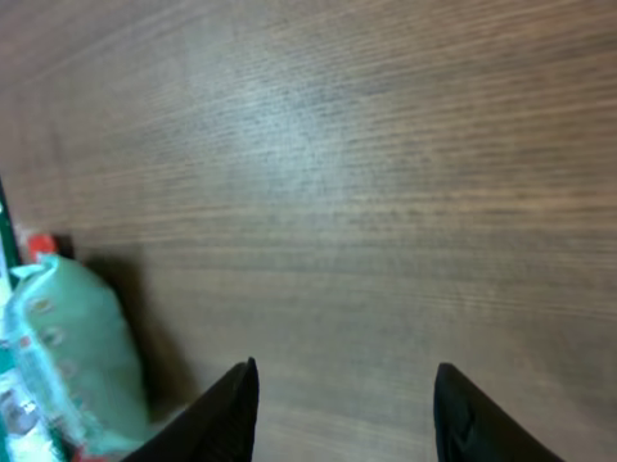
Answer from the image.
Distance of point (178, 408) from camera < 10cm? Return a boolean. false
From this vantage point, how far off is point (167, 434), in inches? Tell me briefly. Seen from the camera, point (167, 434) lies at a depth of 2.5in.
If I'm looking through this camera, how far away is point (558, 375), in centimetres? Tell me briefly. In this image, the depth of point (558, 375) is roughly 13.1cm.
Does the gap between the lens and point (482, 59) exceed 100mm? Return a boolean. true
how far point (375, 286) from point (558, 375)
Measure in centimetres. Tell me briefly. The 3D distance between point (375, 286) and point (558, 375) comes to 7.0cm.
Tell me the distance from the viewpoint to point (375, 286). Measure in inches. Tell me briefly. From the viewpoint of this photo, point (375, 286) is 6.4in away.
